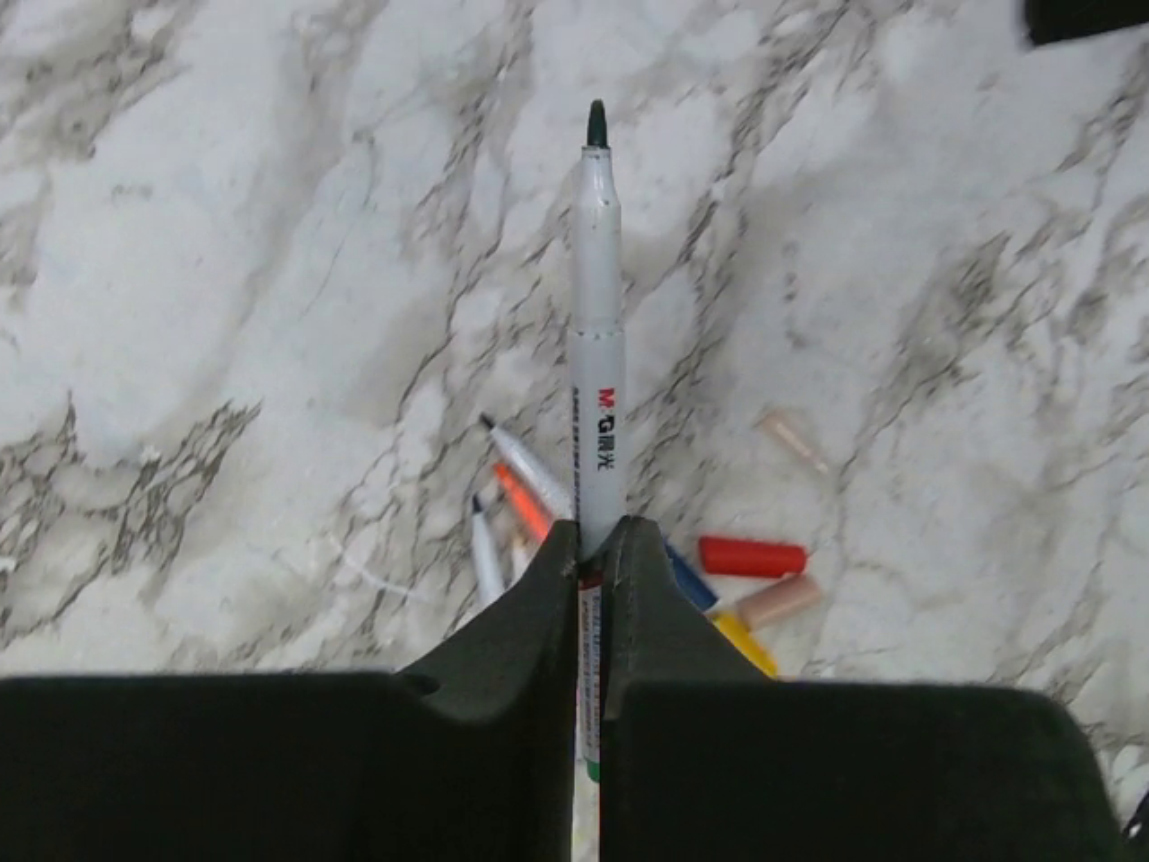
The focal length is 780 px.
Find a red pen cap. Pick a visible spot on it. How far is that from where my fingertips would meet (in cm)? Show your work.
Where the fingertips would meet: pixel (603, 537), depth ≈ 14.9 cm
Red pen cap: pixel (742, 557), depth ≈ 29.1 cm
Ahead = object depth - fingertip depth = 29.1 - 14.9 = 14.2 cm
Right of the fingertips ≈ 4.5 cm
Down from the fingertips ≈ 2.5 cm
Distance = √(ahead² + right² + down²) = √(14.2² + 4.5² + 2.5²) = 15.1 cm
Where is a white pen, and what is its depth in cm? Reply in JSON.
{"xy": [483, 543], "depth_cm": 27.3}
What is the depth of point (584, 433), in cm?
13.4
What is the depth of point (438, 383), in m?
0.280
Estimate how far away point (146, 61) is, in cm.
26.4
